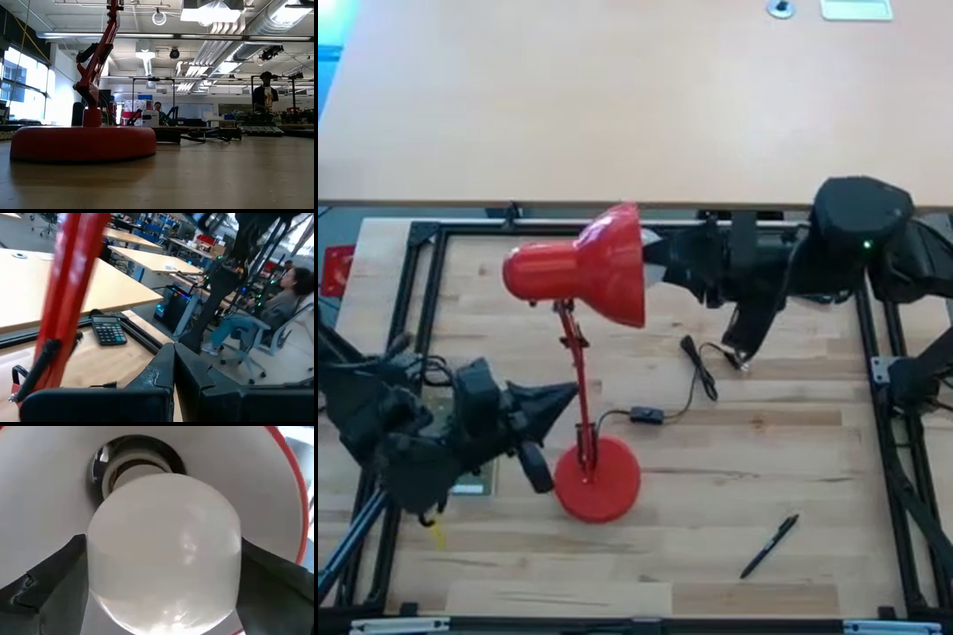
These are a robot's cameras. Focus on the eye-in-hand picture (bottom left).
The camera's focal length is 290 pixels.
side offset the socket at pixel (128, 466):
1.2 cm left.
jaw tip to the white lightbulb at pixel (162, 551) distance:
1.8 cm.
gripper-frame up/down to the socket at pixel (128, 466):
2.2 cm up.
